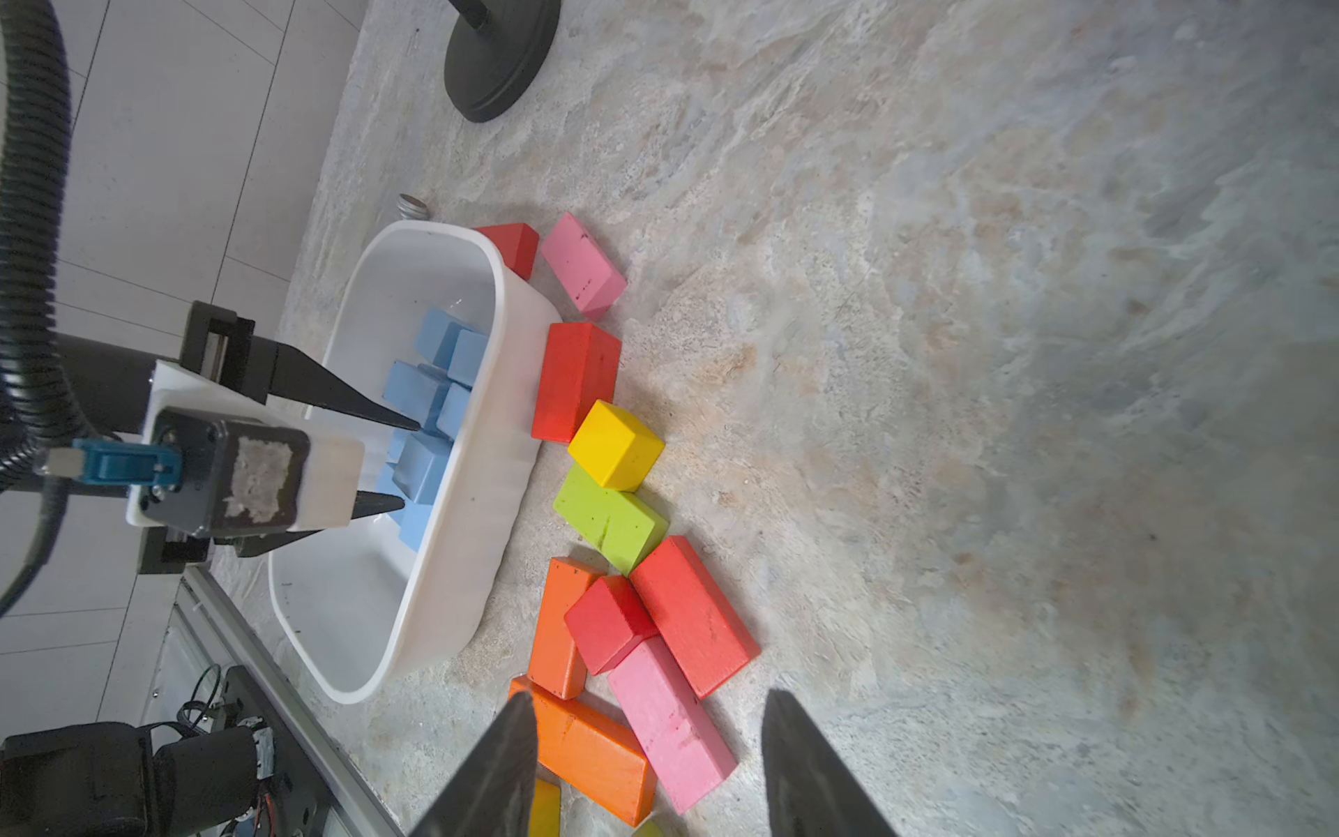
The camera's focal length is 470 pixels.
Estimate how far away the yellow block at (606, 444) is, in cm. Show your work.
True size ≈ 4.0 cm
Endpoints: (579, 428), (649, 470)
Size in the image = sqrt((649 - 579)^2 + (470 - 428)^2) = 82 px
Depth = focal length * true size / size in the image = 470 * 4.0 / 82 = 22.9 cm
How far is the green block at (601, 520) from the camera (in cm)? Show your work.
True size ≈ 3.2 cm
Endpoints: (585, 538), (627, 492)
Size in the image = sqrt((627 - 585)^2 + (538 - 492)^2) = 62 px
Depth = focal length * true size / size in the image = 470 * 3.2 / 62 = 24.3 cm
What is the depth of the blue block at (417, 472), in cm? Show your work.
True size ≈ 4.3 cm
Endpoints: (408, 499), (431, 436)
Size in the image = sqrt((431 - 408)^2 + (499 - 436)^2) = 67 px
Depth = focal length * true size / size in the image = 470 * 4.3 / 67 = 30.2 cm
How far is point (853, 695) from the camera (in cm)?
18.2
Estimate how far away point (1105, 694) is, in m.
0.146
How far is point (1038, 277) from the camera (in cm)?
17.1
